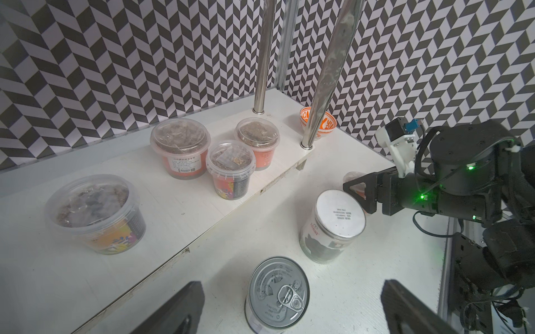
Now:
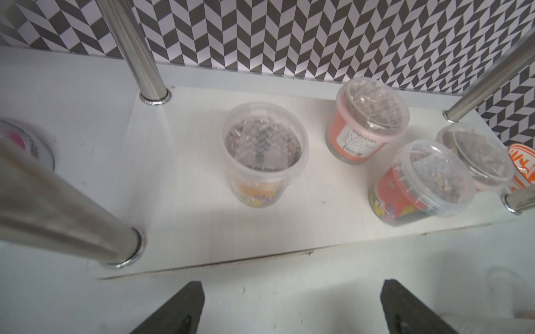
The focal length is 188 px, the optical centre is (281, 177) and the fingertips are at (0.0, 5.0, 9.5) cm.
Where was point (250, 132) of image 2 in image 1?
[80, 204]
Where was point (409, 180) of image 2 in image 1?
[215, 171]
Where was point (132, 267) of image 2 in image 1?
out of view
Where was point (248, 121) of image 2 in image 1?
[73, 197]
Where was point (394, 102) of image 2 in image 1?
[195, 126]
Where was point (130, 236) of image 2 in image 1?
out of view
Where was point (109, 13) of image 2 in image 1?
out of view
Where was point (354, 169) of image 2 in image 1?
[200, 179]
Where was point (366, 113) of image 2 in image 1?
[175, 144]
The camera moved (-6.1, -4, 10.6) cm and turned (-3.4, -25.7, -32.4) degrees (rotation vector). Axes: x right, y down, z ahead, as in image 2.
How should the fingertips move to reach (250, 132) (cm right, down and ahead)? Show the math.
Same point in image 1: (80, 204)
Lens distortion: small
Without the rotation = (80, 204) rotated by (3.4, 25.7, 32.4) degrees = (218, 124)
Shift in x = 218 - 250 = -32 px
Pixels from centre = 218 - 281 = -63 px
Depth = (focal length · move right - pixels from centre · move ahead) / shift = (188 · (-6.1) - (-63) · 10.6) / (-32) = (-1146.8 - (-667.8)) / (-32) = -479 / (-32) = 15.0 cm
Right of the camera ≈ -2.5 cm
Down from the camera ≈ -3.4 cm
From the fingertips = (right, down, depth) - fingertips = (-2.5, -3.4, 15.0) - (0.0, 5.0, 9.5) = (-2.5, -8.4, 5.5) cm
Between the fingers? no
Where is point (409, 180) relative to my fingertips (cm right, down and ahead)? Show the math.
Same point in image 1: (215, 171)
Lens distortion: small
Without the rotation = (215, 171) rotated by (3.4, 25.7, 32.4) degrees = (314, 150)
Shift in x = 314 - 409 = -95 px
Pixels from centre = 314 - 281 = 33 px
Depth = (focal length · move right - pixels from centre · move ahead) / shift = (188 · (-6.1) - 33 · 10.6) / (-95) = (-1146.8 - 349.8) / (-95) = -1496.6 / (-95) = 15.8 cm
Right of the camera = (x - centre x) · depth / focal length = (409 - 281) · 15.8 / 188 = 10.8 cm
Down from the camera = (y - centre y) · depth / focal length = (180 - 177) · 15.8 / 188 = 0.3 cm
From the fingertips = (right, down, depth) - fingertips = (10.8, 0.3, 15.8) - (0.0, 5.0, 9.5) = (10.8, -4.7, 6.3) cm
Between the fingers? no
